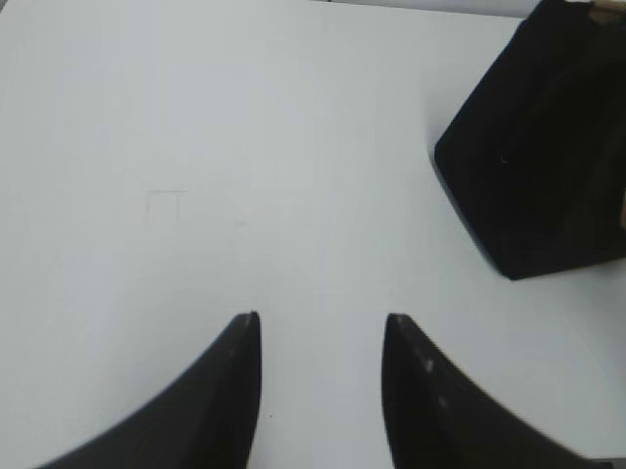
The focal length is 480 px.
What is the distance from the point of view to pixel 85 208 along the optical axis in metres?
0.419

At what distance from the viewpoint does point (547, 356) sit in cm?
37.6

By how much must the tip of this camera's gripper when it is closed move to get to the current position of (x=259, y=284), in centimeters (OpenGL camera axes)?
(-4.8, -2.0, -27.1)

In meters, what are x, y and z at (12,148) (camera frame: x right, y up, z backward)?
(-0.284, 0.068, -0.453)

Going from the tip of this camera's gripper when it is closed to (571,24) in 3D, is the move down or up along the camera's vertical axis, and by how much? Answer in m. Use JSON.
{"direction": "up", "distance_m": 0.155}

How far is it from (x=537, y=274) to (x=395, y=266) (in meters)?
0.118

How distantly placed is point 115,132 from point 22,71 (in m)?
0.144

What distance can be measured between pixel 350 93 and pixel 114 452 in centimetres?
52.8

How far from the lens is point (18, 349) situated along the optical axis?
0.342 meters

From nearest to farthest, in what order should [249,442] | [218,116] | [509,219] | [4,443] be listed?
[249,442] → [4,443] → [509,219] → [218,116]

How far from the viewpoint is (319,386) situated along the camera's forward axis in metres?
0.346

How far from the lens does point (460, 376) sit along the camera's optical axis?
3.50 inches

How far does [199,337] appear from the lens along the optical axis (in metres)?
0.362

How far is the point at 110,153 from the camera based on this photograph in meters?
0.461

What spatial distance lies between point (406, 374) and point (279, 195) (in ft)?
1.187

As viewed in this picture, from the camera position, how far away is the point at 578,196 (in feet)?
1.104

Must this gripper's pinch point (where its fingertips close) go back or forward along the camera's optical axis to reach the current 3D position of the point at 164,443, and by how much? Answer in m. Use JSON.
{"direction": "back", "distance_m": 0.054}

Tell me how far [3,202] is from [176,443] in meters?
0.431

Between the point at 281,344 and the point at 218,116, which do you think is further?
the point at 218,116

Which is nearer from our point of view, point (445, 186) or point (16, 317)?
point (16, 317)

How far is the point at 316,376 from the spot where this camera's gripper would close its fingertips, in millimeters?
244

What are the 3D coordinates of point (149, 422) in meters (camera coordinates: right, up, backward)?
(-0.025, -0.030, -0.072)

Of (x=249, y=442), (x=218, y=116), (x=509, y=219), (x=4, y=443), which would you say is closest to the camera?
(x=249, y=442)

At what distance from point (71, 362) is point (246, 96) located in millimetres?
321

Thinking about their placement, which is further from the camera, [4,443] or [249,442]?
[4,443]

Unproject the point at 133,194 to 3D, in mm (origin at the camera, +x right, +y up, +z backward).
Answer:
(-164, 23, -435)

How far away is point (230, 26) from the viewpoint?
2.009 ft
